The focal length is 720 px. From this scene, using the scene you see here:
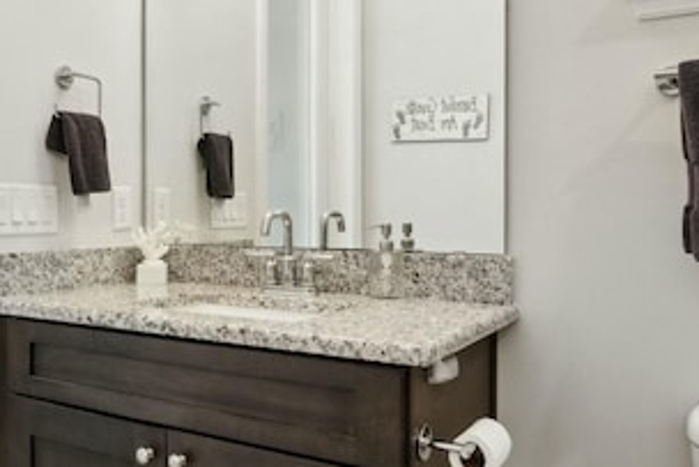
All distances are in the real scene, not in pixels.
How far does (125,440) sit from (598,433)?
0.95 meters

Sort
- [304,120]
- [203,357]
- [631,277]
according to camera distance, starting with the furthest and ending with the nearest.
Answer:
[304,120] → [631,277] → [203,357]

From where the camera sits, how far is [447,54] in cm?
166

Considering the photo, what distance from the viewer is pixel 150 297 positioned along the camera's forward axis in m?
1.68

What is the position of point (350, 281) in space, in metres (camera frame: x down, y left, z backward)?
(0.12, 0.01, -1.77)

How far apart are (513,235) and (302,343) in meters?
0.63

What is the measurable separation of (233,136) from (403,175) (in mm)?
532

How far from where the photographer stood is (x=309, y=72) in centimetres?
185

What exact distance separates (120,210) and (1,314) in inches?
20.2

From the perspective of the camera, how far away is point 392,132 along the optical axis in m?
1.72

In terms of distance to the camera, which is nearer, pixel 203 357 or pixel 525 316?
pixel 203 357

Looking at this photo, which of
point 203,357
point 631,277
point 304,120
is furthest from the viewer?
point 304,120

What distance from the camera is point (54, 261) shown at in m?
1.71

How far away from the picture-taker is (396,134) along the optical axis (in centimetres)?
172

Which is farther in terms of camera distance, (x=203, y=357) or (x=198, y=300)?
(x=198, y=300)

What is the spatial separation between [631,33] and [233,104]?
0.97m

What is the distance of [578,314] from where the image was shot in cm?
158

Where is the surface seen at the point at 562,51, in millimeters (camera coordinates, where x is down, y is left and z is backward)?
(-375, -423, -1578)

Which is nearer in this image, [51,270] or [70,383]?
[70,383]

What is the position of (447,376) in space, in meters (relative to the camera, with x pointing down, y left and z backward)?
(0.24, -0.15, -1.25)

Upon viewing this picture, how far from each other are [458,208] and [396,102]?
0.94 feet

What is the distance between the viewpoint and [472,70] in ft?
5.39

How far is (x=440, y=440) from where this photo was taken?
1.26 m
